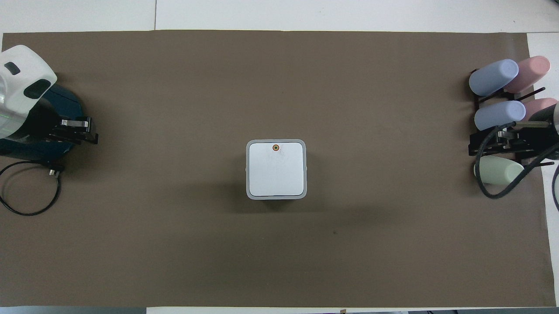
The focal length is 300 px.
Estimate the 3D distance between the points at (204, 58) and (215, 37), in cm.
7.2
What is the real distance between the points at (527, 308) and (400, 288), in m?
0.35
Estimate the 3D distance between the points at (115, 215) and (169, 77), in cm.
42.2
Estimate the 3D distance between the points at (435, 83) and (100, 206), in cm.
102.9
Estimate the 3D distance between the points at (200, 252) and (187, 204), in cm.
13.8
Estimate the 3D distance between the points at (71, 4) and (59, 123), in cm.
68.6
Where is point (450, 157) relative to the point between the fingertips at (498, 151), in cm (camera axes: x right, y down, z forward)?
10.1, 1.1, 32.5
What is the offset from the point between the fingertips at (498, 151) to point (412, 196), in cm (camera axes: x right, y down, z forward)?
-0.9, 12.1, 31.8
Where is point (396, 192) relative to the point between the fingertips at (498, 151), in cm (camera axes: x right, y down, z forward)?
-5.5, 11.1, 31.9
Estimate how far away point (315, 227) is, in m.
0.84
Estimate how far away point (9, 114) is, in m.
0.38
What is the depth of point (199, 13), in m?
0.91
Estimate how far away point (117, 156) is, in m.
0.85
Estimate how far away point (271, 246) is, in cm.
83.6
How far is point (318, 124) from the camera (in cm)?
87.3
